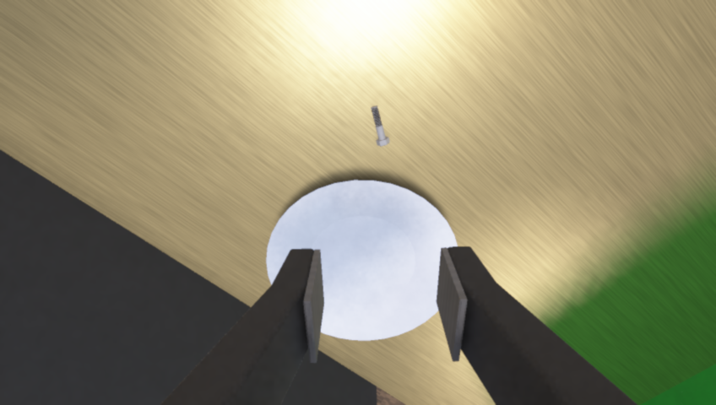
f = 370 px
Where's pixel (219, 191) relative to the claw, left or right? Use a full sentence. With respect to the fingers, pixel (219, 191) is located on the left.
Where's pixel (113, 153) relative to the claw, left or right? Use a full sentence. With respect to the fingers, pixel (113, 153) is located on the left.
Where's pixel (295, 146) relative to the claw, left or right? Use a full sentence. With respect to the fingers, pixel (295, 146) is located on the left.
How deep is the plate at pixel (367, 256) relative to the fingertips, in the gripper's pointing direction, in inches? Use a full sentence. The axial distance from the jaws to the plate at pixel (367, 256) is 8.2in.
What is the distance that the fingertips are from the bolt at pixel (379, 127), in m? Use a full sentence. The bolt at pixel (379, 127) sits 0.204m from the gripper's fingertips.
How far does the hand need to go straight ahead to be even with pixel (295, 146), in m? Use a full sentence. Along the tool axis, pixel (295, 146) sits beyond the tool tip by 0.212m.
